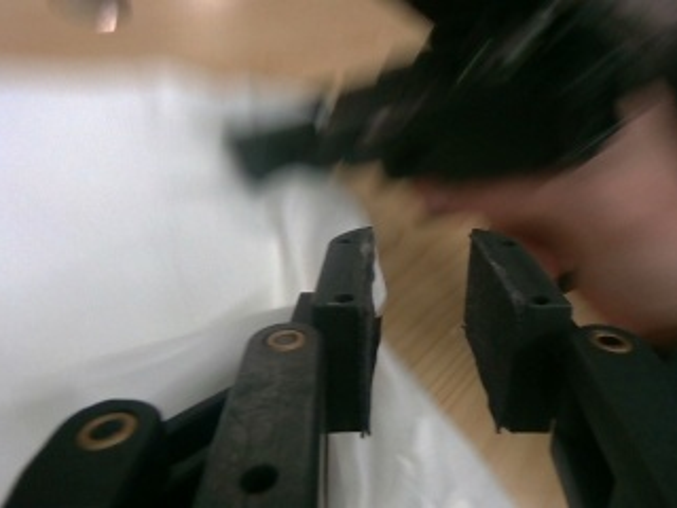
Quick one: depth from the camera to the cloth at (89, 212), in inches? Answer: I'd say 8.3 inches.
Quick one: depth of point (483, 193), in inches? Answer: I'd say 6.2 inches.
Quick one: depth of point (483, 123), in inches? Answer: I'd say 5.3 inches.
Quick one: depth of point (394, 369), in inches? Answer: I'd say 8.2 inches.
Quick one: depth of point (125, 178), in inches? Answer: I'd say 8.9 inches.
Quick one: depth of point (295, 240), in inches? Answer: I'd say 9.0 inches.
